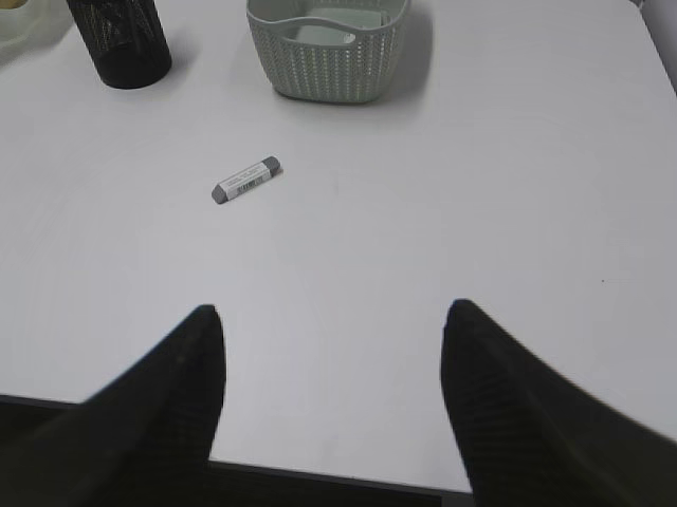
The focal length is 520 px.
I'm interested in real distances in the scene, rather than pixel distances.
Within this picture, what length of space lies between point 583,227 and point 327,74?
259mm

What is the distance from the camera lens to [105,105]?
1.725 ft

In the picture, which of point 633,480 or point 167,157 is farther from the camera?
point 167,157

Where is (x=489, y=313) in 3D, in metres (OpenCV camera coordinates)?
(0.105, 0.056, 0.369)

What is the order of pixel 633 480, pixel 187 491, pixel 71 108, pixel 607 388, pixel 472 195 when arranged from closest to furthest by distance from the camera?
1. pixel 633 480
2. pixel 187 491
3. pixel 607 388
4. pixel 472 195
5. pixel 71 108

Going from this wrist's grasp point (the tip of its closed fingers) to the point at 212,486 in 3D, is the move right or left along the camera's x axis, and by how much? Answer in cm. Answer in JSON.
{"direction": "left", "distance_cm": 7.9}

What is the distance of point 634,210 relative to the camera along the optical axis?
0.424m

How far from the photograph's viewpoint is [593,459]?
0.063 metres

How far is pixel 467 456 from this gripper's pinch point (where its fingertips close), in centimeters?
3.7

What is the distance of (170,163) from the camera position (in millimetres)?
471

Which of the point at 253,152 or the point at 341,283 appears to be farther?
the point at 253,152

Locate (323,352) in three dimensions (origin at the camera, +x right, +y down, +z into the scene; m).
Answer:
(-0.012, 0.081, 0.354)

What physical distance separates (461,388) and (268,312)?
0.279m

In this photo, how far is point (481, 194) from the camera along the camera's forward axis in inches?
17.26

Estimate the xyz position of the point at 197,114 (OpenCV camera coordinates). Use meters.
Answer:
(-0.141, -0.118, 0.513)

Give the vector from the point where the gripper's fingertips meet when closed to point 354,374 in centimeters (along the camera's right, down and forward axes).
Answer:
(1.0, 6.8, 22.2)

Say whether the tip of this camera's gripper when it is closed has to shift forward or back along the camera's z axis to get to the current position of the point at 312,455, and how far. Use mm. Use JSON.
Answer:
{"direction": "forward", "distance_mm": 192}

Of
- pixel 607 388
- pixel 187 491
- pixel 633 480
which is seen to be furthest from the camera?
pixel 607 388

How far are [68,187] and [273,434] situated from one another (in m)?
0.289

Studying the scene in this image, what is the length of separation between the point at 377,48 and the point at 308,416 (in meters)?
0.317

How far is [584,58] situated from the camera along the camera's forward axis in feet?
1.807

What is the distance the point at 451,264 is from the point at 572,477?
339 mm

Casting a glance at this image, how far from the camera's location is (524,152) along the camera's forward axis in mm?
468

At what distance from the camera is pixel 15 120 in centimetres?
51.4

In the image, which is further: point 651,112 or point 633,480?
point 651,112

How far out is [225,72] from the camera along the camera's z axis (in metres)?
0.555

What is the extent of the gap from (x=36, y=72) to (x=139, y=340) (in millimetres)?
369
